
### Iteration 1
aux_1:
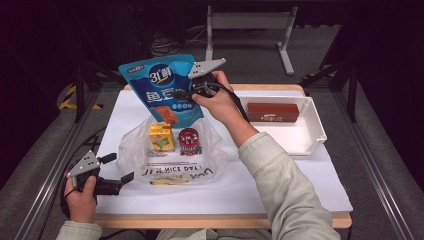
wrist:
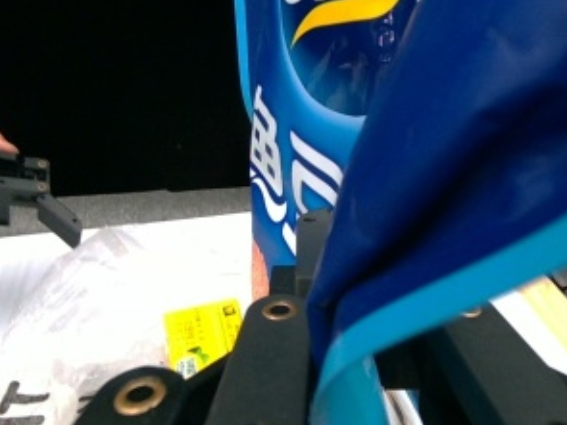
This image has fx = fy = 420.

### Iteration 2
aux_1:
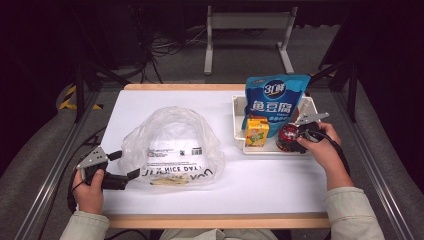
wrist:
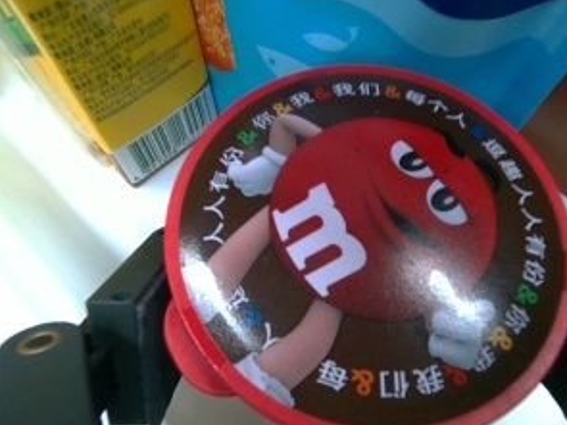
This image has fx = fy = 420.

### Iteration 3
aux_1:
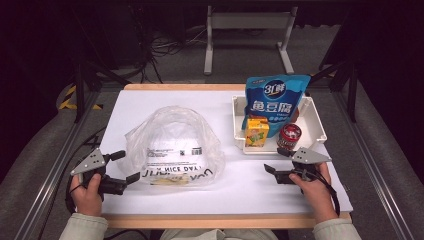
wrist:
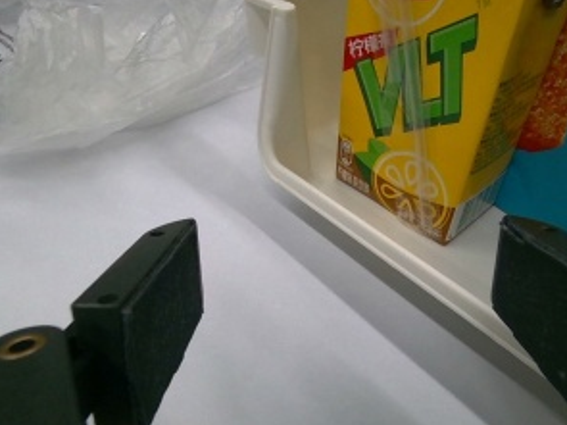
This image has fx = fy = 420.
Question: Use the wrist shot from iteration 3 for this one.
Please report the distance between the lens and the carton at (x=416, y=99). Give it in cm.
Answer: 14.7 cm

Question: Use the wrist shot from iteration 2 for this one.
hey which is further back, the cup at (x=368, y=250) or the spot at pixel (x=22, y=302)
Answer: The spot at pixel (x=22, y=302)

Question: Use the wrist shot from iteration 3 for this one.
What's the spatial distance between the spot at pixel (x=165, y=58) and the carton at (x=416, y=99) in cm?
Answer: 14.0 cm

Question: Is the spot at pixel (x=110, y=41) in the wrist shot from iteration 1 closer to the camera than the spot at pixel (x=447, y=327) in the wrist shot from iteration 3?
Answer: No

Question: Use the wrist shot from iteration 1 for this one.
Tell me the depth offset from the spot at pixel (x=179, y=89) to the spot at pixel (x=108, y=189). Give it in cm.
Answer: 17.1 cm

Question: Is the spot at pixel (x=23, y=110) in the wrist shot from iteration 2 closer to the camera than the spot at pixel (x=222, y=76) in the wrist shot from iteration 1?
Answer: Yes

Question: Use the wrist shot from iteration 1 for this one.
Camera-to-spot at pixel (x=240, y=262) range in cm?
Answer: 39.8 cm

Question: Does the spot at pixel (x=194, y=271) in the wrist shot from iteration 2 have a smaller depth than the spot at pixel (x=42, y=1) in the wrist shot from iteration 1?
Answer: Yes

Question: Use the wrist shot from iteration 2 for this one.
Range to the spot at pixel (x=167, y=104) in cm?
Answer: 13.6 cm

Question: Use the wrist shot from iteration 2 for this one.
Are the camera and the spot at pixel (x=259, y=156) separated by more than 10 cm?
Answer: No

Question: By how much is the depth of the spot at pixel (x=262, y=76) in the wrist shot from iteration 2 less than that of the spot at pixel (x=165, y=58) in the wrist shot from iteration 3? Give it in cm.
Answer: 10.8 cm

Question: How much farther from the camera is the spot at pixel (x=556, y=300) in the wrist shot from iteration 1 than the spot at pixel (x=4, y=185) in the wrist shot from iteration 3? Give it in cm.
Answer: 18.0 cm

